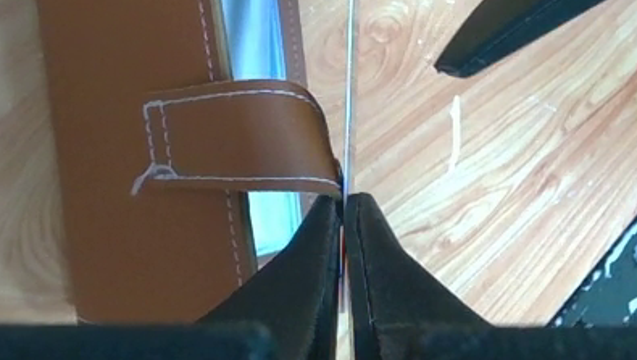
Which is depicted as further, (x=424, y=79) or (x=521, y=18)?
(x=424, y=79)

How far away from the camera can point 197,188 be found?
6.27 inches

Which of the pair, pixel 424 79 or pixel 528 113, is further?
pixel 528 113

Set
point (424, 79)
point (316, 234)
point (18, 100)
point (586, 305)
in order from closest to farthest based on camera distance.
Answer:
point (316, 234), point (18, 100), point (424, 79), point (586, 305)

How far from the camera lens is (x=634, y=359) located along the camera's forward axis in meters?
0.033

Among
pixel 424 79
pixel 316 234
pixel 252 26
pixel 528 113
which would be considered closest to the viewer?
pixel 316 234

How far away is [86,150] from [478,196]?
17.6 centimetres

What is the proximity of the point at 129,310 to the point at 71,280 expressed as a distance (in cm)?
2.8

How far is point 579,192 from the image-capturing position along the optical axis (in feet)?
1.134

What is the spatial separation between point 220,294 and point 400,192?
127mm

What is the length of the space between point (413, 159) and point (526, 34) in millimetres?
136

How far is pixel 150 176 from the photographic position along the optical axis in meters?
0.168

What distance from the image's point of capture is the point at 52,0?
0.183 metres

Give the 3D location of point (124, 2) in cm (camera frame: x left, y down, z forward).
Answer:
(4.6, -4.3, 16.6)

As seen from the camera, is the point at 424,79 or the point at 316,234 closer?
the point at 316,234

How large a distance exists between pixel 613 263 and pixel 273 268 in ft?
1.033

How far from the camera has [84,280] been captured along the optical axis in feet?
0.647

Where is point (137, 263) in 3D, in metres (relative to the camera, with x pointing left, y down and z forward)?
(0.045, 0.021, 0.181)

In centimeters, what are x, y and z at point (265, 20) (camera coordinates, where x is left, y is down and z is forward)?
(1.7, -5.2, 22.4)

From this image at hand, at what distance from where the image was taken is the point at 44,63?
19.6 centimetres

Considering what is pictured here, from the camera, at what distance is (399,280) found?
9.4 cm

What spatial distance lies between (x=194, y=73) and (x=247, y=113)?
23mm

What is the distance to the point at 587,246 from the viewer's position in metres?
0.352
